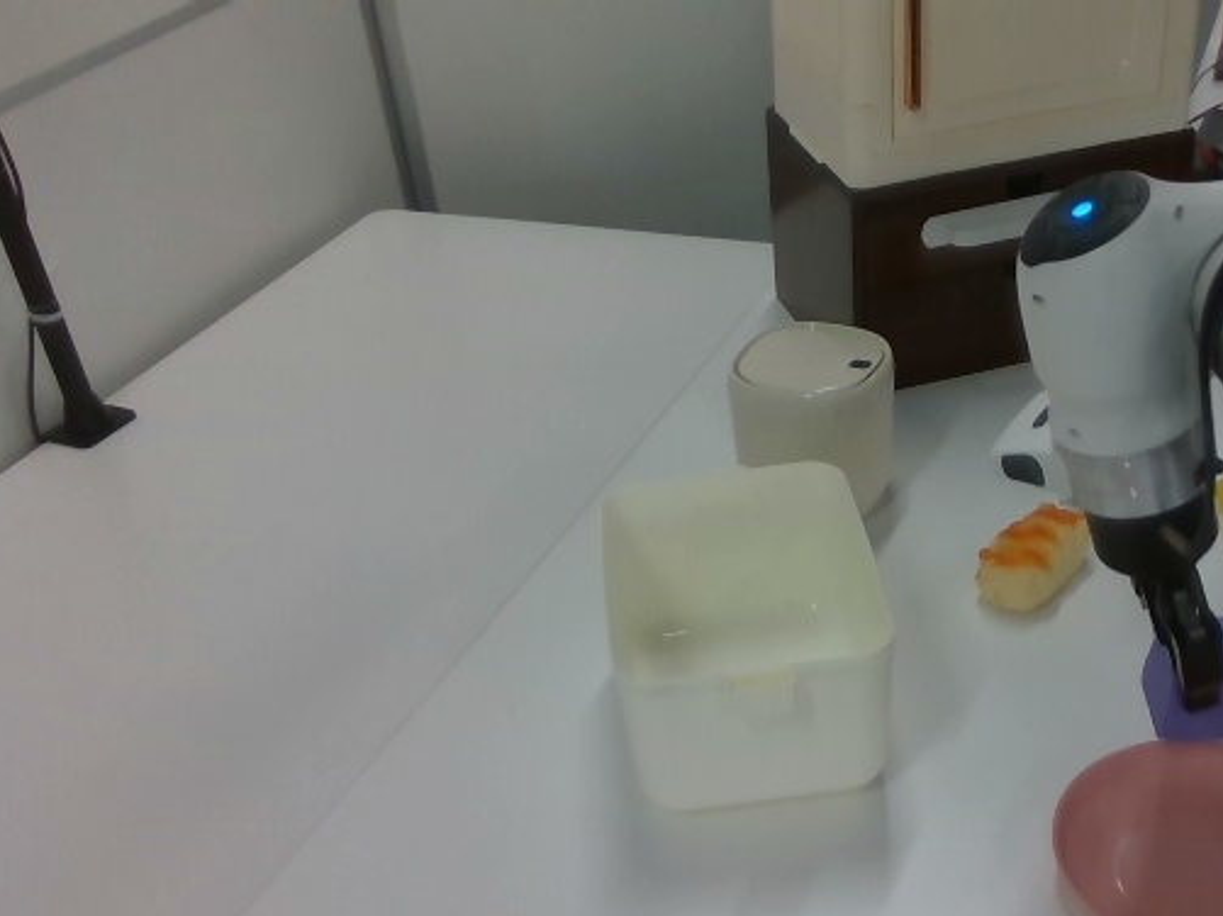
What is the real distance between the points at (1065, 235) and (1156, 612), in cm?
26.6
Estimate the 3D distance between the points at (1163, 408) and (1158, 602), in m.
0.156
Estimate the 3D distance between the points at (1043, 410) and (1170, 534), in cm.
10.6
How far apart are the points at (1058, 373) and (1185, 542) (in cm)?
14.2
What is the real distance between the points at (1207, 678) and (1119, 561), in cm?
9.6
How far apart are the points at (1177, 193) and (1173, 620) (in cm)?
26.6
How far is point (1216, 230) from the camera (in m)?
0.757
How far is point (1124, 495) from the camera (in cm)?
82.7
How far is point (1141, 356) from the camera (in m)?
0.766
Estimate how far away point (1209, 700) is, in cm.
93.7
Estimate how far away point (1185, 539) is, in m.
0.857
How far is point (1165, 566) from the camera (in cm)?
86.7
